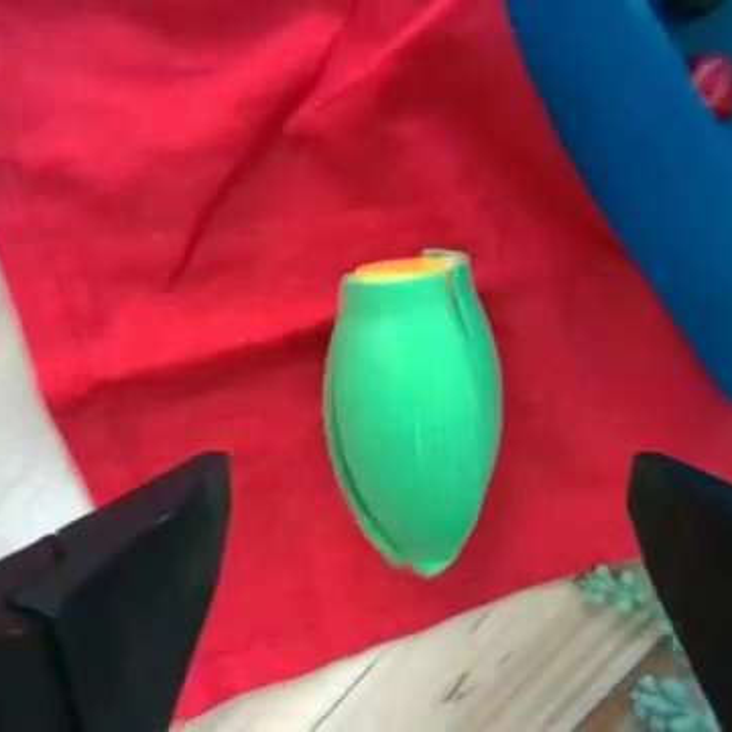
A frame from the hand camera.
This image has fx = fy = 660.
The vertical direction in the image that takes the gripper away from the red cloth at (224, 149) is down.
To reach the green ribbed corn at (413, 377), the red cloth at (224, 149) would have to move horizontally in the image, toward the right.
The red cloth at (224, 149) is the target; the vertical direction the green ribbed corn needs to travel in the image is up.
